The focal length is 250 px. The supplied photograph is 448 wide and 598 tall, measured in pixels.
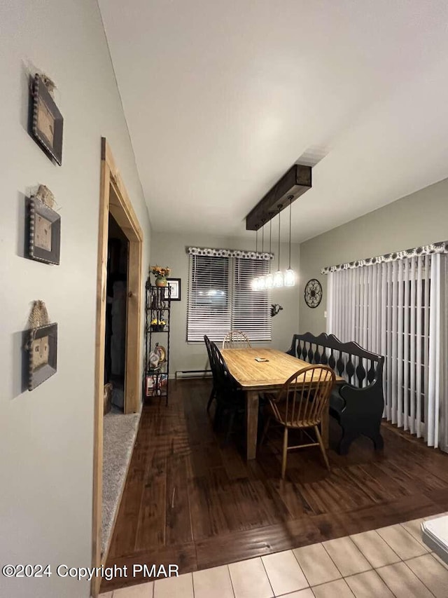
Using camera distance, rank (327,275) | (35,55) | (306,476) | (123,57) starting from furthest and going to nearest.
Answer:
1. (327,275)
2. (306,476)
3. (123,57)
4. (35,55)

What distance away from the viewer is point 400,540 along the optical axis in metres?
1.48

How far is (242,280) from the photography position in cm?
476

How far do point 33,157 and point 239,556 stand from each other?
199 cm

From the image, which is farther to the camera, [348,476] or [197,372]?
[197,372]

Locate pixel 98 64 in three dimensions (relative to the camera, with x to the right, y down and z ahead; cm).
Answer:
(-53, -99, 104)

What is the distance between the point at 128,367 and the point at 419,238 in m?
3.48

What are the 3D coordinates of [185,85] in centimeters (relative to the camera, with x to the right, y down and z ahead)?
(-22, -122, 141)

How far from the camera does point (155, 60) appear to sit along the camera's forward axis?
1.27m

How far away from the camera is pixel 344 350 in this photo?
306 cm

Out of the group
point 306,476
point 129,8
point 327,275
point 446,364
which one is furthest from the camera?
point 327,275

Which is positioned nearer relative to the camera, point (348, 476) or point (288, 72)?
point (288, 72)

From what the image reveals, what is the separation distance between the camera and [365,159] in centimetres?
214

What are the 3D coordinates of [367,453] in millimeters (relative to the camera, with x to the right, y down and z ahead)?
(1365, 1462, 2336)

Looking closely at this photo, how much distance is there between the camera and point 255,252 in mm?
4750

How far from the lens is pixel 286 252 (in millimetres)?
5059

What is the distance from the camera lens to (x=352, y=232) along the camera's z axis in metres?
3.64

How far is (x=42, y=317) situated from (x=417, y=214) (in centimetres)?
346

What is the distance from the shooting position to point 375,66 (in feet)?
4.17

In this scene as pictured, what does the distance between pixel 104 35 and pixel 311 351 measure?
3797mm

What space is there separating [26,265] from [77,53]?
2.57 ft

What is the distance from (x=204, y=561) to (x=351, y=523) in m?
0.95
